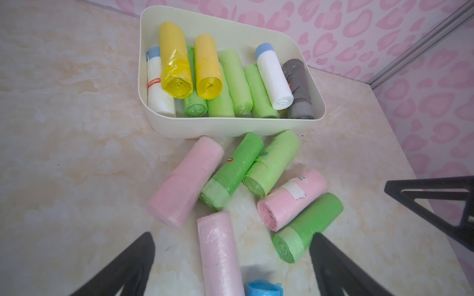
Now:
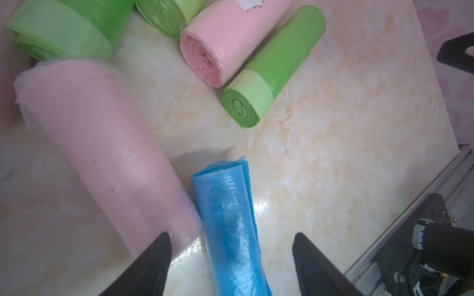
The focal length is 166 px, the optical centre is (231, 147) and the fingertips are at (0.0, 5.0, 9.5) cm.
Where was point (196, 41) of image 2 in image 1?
[267, 207]
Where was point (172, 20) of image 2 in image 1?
[258, 191]
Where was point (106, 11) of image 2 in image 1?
[232, 184]
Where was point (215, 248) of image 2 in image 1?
out of view
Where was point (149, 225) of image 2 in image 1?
out of view
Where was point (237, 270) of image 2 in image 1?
out of view
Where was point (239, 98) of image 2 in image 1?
[284, 244]
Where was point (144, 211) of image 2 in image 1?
out of view
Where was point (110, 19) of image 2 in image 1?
[232, 187]
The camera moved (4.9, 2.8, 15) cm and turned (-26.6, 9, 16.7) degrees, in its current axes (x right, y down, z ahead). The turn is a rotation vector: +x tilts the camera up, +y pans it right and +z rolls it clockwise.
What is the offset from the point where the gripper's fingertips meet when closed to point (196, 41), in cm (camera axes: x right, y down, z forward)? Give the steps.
Match in image 1: (267, 207)
Lens distortion: small, but non-square pixels can throw off triangulation
Depth by eye ≈ 13.6 cm
Right of the camera ≈ -2.9 cm
Down from the camera ≈ -8.1 cm
Offset = (right, down, depth) − fingertips = (-2.9, -8.1, 13.6) − (0.0, 5.0, 9.5) = (-2.9, -13.1, 4.1) cm
If I closed now, would that point be between the fingertips? no
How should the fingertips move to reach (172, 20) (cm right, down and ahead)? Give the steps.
Match in image 1: (258, 191)
Lens distortion: small, but non-square pixels can throw off triangulation
Depth by eye ≈ 13.9 cm
Right of the camera ≈ -5.0 cm
Down from the camera ≈ -10.0 cm
Offset = (right, down, depth) − fingertips = (-5.0, -10.0, 13.9) − (0.0, 5.0, 9.5) = (-5.0, -15.0, 4.4) cm
If I closed now, would that point be between the fingertips? no
